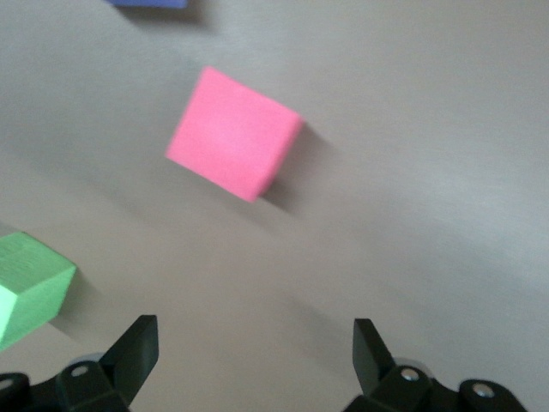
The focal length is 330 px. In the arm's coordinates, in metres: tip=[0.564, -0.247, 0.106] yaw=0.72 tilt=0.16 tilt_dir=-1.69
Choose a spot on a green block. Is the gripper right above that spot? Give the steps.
Green block: pixel (30, 287)
Spot straight below the gripper: (280, 260)
Gap right in the image ≈ -0.189 m
Gap up in the image ≈ -0.011 m
Image right, in the arm's axes = (cos(yaw), sin(yaw)) = (cos(0.72), sin(0.72)) = (0.752, 0.659)
Image up, in the arm's axes = (-sin(yaw), cos(yaw)) = (-0.659, 0.752)
Move = gap right × image right + gap up × image up = -0.189 × (0.752, 0.659) + (-0.011) × (-0.659, 0.752) = (-0.135, -0.133) m
New position = tip + move = (0.564, -0.247) + (-0.135, -0.133) = (0.429, -0.380) m
Distance to move = √((-0.135)² + (-0.133)²) = 0.190 m
Lined up (within 0.02 m)? 0.190 ≥ 0.02, so no
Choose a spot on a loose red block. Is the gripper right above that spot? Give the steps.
Loose red block: pixel (233, 132)
Spot straight below the gripper: (280, 260)
Gap right in the image ≈ -0.019 m
Gap up in the image ≈ 0.099 m
Image right, in the arm's axes = (cos(yaw), sin(yaw)) = (cos(0.72), sin(0.72)) = (0.752, 0.659)
Image up, in the arm's axes = (-sin(yaw), cos(yaw)) = (-0.659, 0.752)
Move = gap right × image right + gap up × image up = -0.019 × (0.752, 0.659) + 0.099 × (-0.659, 0.752) = (-0.080, 0.062) m
New position = tip + move = (0.564, -0.247) + (-0.080, 0.062) = (0.484, -0.185) m
Distance to move = √((-0.080)² + 0.062²) = 0.101 m
Lined up (within 0.02 m)? 0.101 ≥ 0.02, so no
